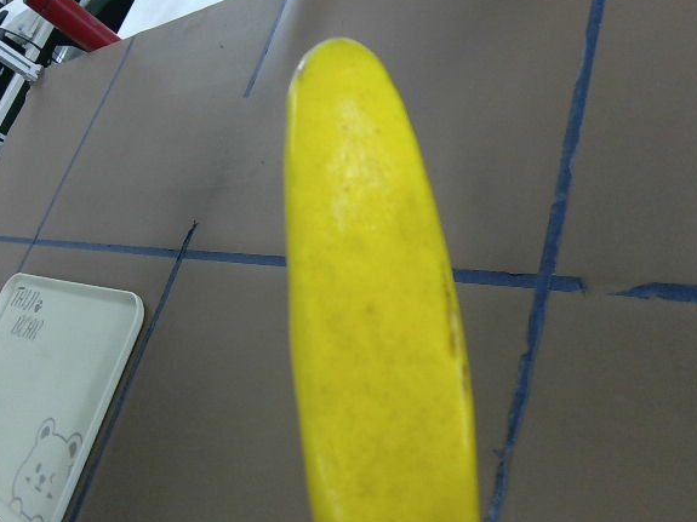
Along the viewing direction, how far away is the surface at <403, 359>? A rough figure will do.
0.12 m
What distance is the surface at <195, 112> from the camera at? A rough figure will do.
0.74 m
Range to the surface at <44, 211>? A rough figure will do.
0.90 m
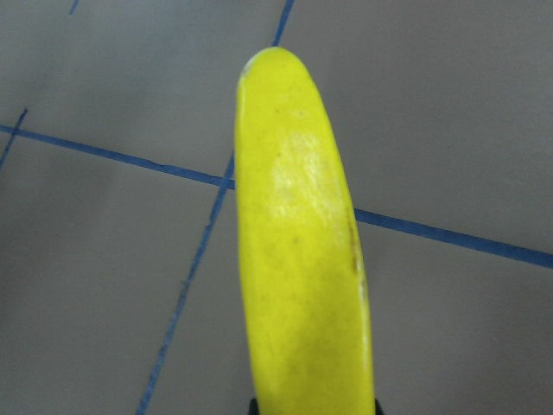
Along the viewing direction, how far away is the surface at <136, 386>? A rough figure will do.
0.39 m
What distance is the surface at <433, 375> from the camera at? A rough figure will do.
0.29 m
Range to the surface at <373, 198>? A rough figure will do.
0.35 m
